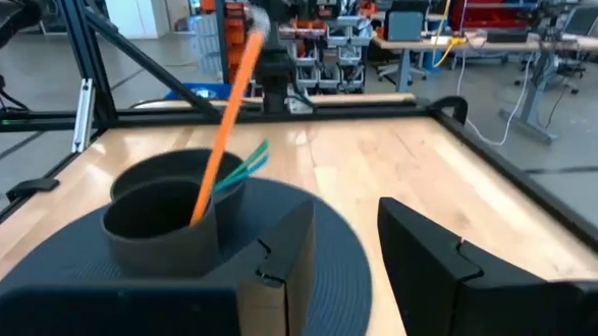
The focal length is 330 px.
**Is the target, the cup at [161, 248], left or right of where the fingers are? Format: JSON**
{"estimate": "left"}

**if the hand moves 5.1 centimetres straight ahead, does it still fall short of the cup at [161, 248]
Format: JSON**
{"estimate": true}

